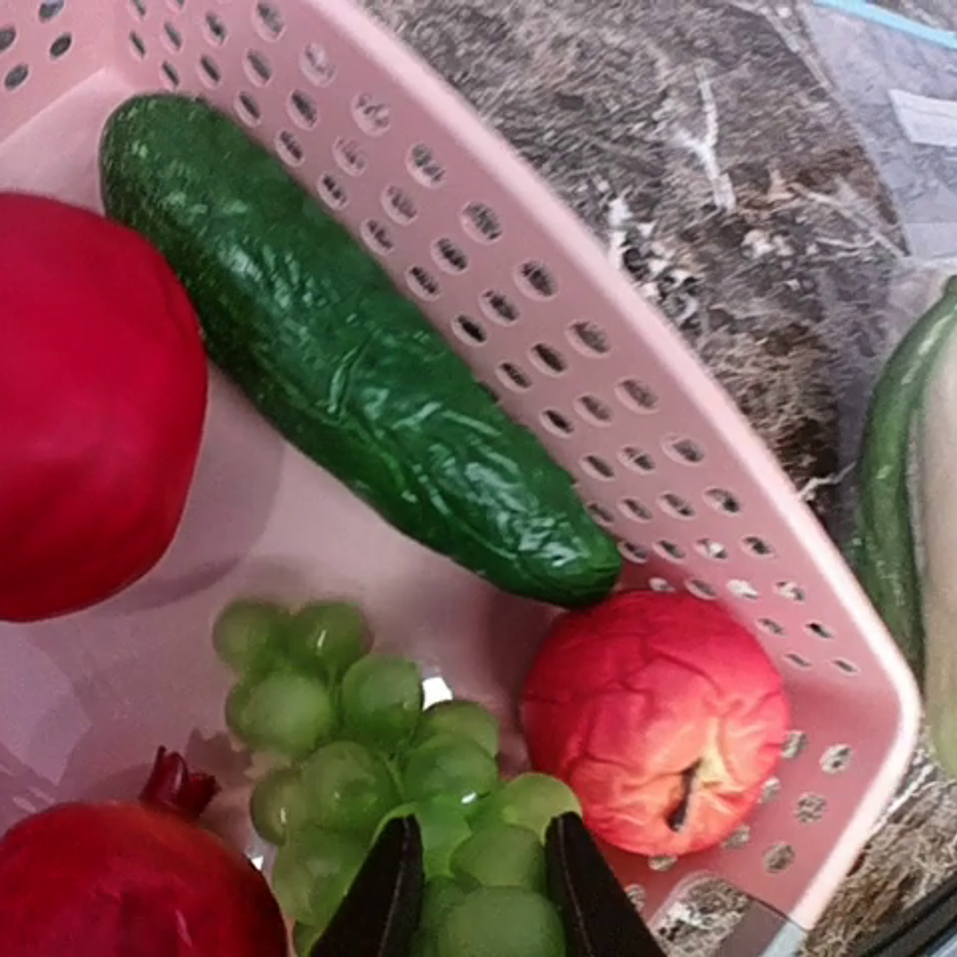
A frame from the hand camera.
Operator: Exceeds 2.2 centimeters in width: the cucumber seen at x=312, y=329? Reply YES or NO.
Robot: YES
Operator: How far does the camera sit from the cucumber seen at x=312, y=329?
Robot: 13.5 centimeters
